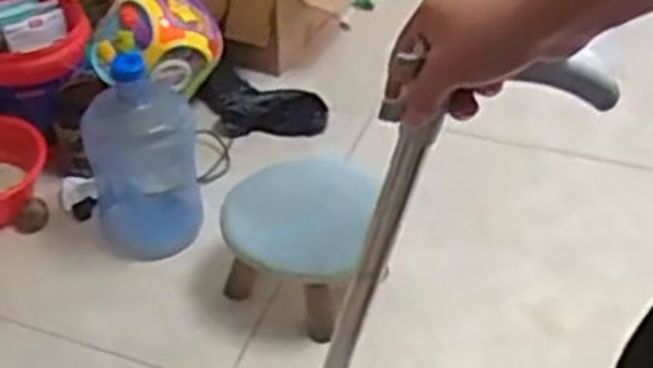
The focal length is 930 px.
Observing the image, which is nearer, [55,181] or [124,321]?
[124,321]

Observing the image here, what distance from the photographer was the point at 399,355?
63.19 inches

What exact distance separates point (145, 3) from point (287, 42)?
0.426 m

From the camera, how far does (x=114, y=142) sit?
180.2 cm

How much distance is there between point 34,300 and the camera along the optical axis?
68.73 inches

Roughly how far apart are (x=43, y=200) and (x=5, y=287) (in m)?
0.238

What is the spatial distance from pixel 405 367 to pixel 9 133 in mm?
1070

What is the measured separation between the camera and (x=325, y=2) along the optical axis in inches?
100.96

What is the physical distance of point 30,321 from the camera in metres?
1.711

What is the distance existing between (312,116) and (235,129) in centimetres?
21.0

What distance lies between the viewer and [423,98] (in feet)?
1.786

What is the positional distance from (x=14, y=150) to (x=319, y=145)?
71.6cm

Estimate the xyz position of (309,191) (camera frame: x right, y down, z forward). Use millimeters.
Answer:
(-33, 14, 1680)

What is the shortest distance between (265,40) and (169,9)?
284 millimetres

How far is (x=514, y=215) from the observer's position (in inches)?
76.43

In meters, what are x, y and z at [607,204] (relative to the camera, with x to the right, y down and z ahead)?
(0.555, 0.045, 1.965)

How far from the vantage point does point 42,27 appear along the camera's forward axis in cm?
217.4

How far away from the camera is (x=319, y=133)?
229.1cm

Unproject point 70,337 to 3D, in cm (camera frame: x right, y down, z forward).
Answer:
(-48.4, 29.0, 169.8)
